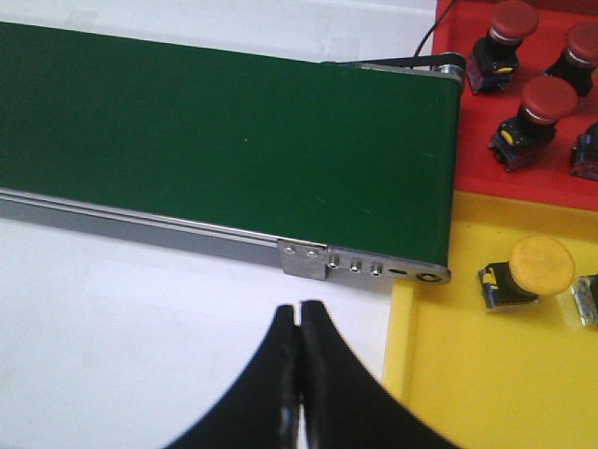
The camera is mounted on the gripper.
- Camera distance of the spot at pixel column 150, row 257?
- Close to 37.9 cm.
- Find the real distance, not the image one, between the spot at pixel column 191, row 210 and the spot at pixel column 64, row 307.
- It comes to 14.3 cm.
- Tell me how far into the scene the spot at pixel column 299, row 173 sits, measured from the camera.
- I'd say 32.3 cm.
